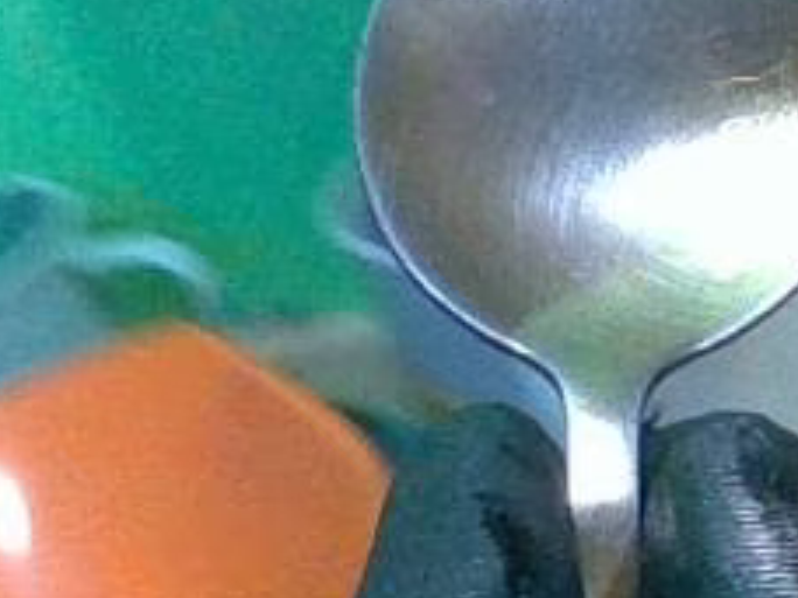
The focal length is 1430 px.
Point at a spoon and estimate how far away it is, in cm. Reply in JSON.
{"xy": [614, 92], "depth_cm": 11.9}
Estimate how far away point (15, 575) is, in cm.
33.0
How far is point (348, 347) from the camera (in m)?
0.422
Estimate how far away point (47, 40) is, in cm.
41.3
